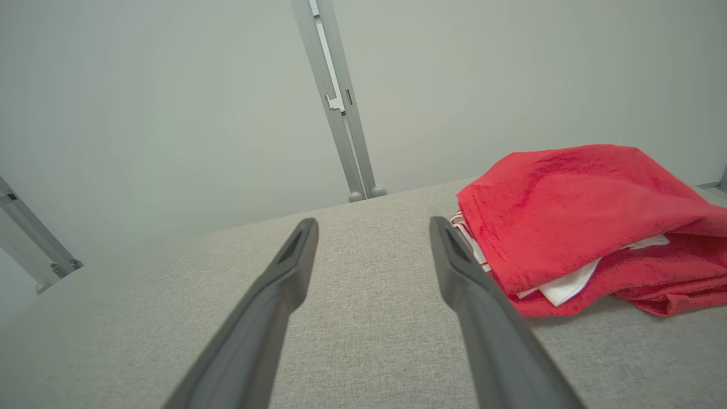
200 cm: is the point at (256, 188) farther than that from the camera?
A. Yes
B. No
B
